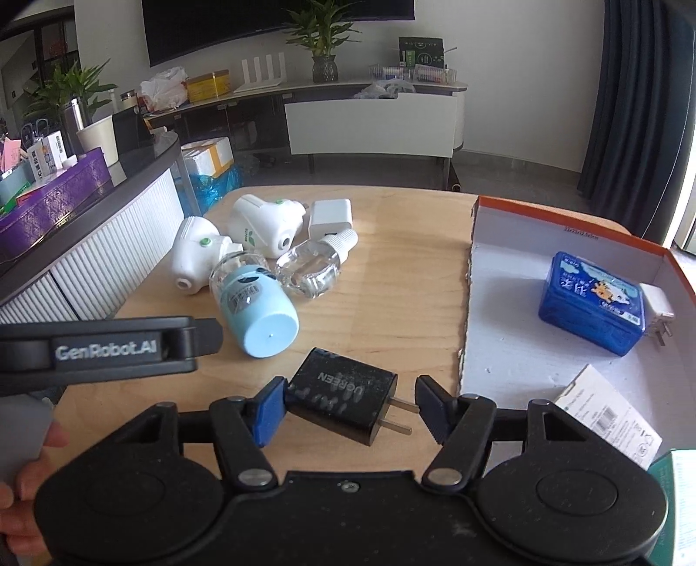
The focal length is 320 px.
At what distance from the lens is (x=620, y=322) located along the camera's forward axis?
0.17m

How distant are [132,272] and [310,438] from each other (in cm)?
50.4

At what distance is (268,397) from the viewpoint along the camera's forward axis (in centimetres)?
10.7

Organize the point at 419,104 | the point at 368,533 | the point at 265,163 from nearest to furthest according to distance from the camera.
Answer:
the point at 368,533
the point at 419,104
the point at 265,163

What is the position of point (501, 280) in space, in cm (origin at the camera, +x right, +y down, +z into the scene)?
(12.4, -2.0, 24.4)

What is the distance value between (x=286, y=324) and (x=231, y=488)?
14.5 cm

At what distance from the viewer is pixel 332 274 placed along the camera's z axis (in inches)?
9.67

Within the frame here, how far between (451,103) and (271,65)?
33.51 inches

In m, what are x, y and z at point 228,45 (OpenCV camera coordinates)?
(-0.571, -1.227, 1.083)

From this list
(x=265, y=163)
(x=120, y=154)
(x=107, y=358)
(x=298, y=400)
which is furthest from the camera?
(x=265, y=163)

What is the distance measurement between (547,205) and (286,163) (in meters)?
1.20

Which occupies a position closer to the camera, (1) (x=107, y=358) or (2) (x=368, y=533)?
(2) (x=368, y=533)

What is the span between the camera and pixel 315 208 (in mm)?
301

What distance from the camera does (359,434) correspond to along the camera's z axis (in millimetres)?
115

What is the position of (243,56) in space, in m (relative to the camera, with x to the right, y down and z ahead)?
(-0.495, -1.159, 1.124)

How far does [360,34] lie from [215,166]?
2.764 ft

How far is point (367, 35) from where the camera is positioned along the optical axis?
3.369 ft

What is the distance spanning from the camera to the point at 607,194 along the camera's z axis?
922 mm

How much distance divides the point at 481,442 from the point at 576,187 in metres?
1.70

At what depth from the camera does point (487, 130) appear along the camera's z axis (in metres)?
1.25

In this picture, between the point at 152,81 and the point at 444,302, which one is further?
the point at 152,81

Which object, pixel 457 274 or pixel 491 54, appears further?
pixel 491 54

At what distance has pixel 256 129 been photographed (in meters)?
1.32
